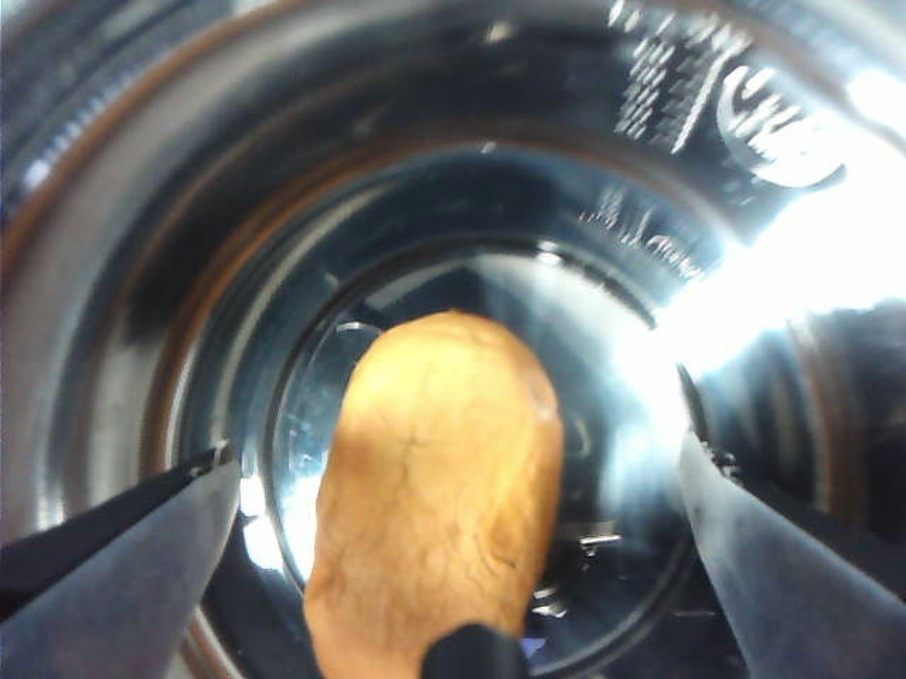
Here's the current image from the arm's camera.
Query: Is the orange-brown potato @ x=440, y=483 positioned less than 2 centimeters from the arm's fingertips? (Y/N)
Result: Y.
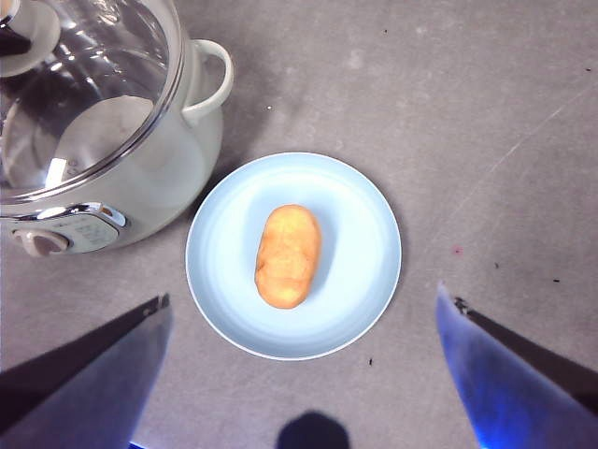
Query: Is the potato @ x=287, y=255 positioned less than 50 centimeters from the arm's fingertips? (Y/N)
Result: Y.
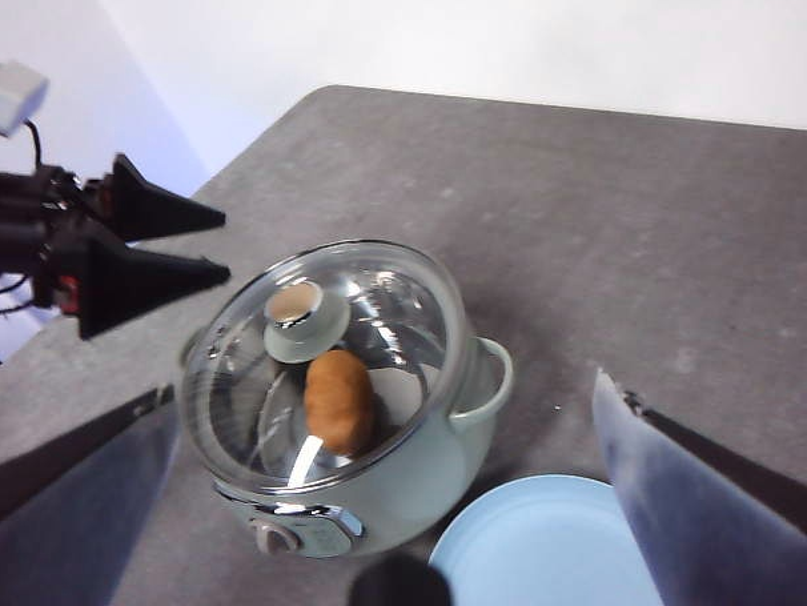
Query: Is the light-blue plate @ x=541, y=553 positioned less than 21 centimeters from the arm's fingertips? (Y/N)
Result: N.
